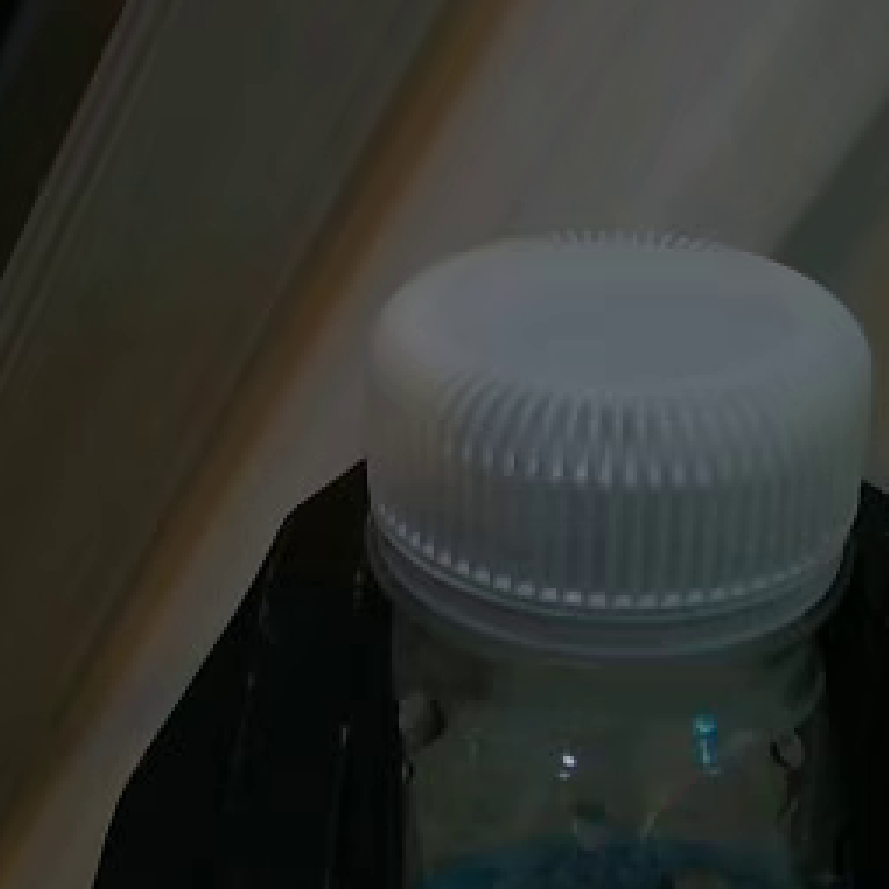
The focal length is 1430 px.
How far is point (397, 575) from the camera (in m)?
0.08
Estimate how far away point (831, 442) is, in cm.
7.4
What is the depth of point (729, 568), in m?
0.07
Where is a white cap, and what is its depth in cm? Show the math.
Position in the image: (621, 418)
Edge pixels: (372, 437), (866, 437)
Size in the image = 866 − 372 = 494 px
Actual size ≈ 2.6 cm
Distance = focal length × actual size / size in the image = 1430 × 2.6 / 494 = 7.5 cm
